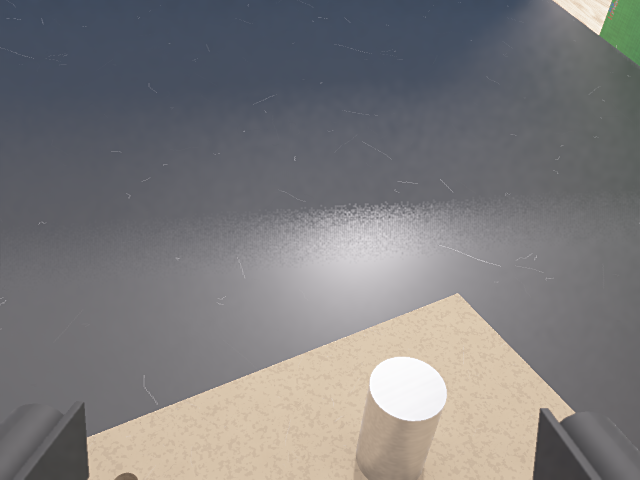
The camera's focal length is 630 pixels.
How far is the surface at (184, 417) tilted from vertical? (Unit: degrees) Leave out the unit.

90

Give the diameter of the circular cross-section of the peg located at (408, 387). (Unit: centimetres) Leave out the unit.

2.1

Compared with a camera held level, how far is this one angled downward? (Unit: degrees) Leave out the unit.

40

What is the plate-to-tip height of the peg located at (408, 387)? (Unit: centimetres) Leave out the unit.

3.5

